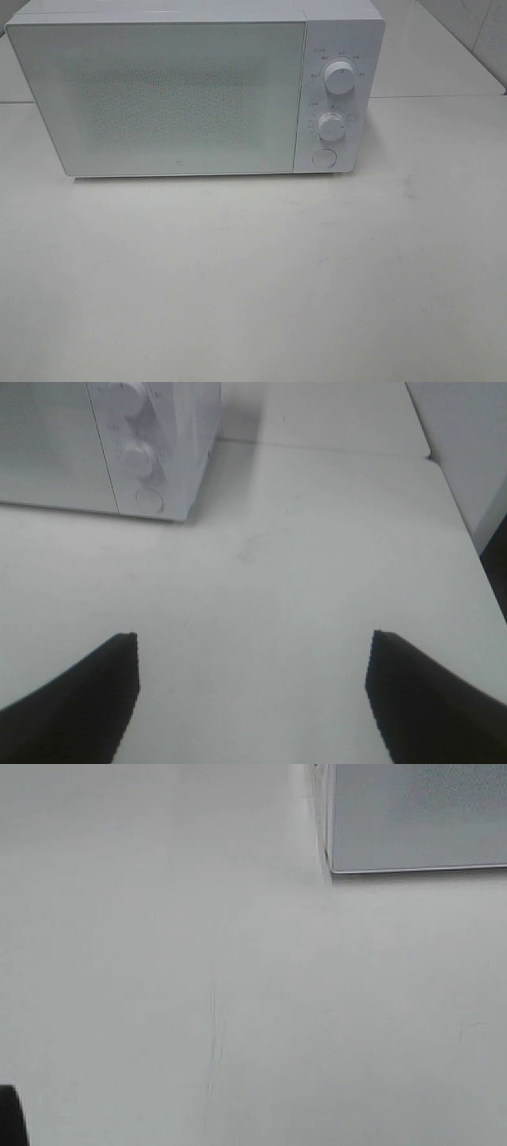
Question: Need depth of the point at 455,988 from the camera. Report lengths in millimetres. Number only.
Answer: 570

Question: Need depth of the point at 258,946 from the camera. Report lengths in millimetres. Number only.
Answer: 619

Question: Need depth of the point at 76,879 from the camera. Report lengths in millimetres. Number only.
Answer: 702

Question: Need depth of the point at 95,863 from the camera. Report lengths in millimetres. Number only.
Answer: 720

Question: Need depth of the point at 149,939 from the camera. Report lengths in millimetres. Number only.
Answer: 633

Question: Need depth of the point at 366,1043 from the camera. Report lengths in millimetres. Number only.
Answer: 536

